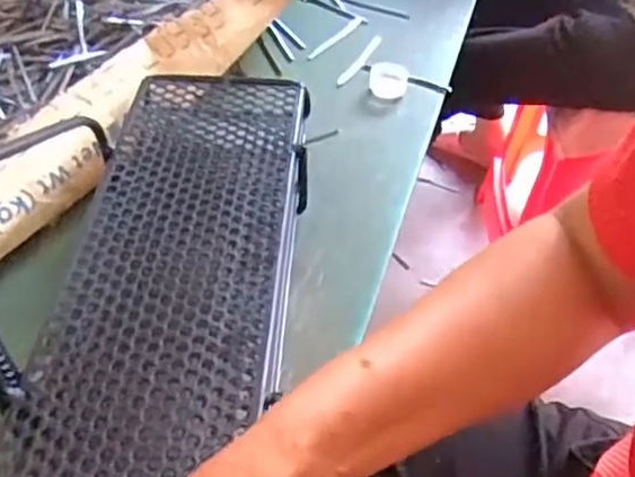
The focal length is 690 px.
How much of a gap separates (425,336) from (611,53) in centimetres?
76.8

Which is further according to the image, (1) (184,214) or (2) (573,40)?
(2) (573,40)

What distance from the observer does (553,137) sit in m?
0.97

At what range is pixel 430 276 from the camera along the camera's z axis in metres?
1.35

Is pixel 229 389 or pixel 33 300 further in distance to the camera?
pixel 33 300

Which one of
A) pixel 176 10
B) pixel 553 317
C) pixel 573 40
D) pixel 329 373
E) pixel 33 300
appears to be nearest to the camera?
pixel 329 373

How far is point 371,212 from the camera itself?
25.04 inches

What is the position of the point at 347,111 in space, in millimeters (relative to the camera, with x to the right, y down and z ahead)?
(33, -136, 724)

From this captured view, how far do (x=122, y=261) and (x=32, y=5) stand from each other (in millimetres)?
426

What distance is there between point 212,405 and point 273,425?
12.4cm

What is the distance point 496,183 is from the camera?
1473 mm

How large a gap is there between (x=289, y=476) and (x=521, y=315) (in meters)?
0.14

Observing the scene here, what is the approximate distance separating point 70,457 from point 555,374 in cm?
26.1

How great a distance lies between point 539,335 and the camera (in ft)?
1.16

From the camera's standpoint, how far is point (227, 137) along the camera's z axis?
585 mm

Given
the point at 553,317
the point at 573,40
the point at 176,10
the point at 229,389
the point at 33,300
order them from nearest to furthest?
the point at 553,317
the point at 229,389
the point at 33,300
the point at 176,10
the point at 573,40

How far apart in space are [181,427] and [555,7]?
0.94m

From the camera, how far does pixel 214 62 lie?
68.9 cm

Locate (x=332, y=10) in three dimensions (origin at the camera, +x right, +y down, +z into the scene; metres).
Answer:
(0.019, -0.293, 0.864)

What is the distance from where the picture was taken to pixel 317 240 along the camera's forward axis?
1.950 feet

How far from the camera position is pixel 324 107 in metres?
0.71

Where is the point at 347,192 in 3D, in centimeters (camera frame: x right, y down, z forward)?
(3.0, -4.4, 64.9)

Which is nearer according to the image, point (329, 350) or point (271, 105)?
point (329, 350)
